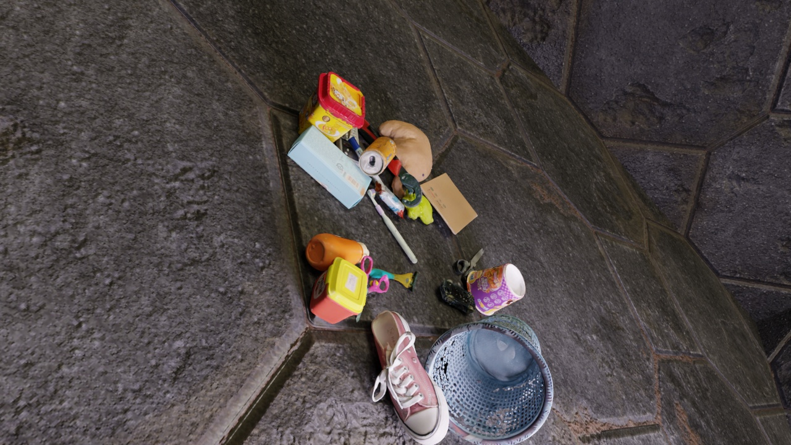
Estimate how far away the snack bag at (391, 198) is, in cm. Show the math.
Endpoints: (373, 179), (404, 212)
Actual span ≈ 10.0 cm
Apparent span = √((404 - 373)² + (212 - 179)²) = 45 px
Focal length ≈ 570 px
Distance = focal length · actual span / apparent span = 570 · 10.0 / 45 = 126.7 cm
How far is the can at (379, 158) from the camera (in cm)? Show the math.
Endpoints: (391, 138), (364, 172)
Actual span ≈ 9.4 cm
Apparent span = √((391 - 364)² + (172 - 138)²) = 43 px
Distance = focal length · actual span / apparent span = 570 · 9.4 / 43 = 124.6 cm
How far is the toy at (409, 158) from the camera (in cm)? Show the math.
Endpoints: (384, 121), (401, 196)
Actual span ≈ 18.8 cm
Apparent span = √((401 - 384)² + (196 - 121)²) = 77 px
Distance = focal length · actual span / apparent span = 570 · 18.8 / 77 = 139.2 cm
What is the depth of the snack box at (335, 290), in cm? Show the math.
Endpoints: (355, 265), (325, 321)
Actual span ≈ 10.7 cm
Apparent span = √((355 - 325)² + (321 - 265)²) = 64 px
Distance = focal length · actual span / apparent span = 570 · 10.7 / 64 = 95.3 cm
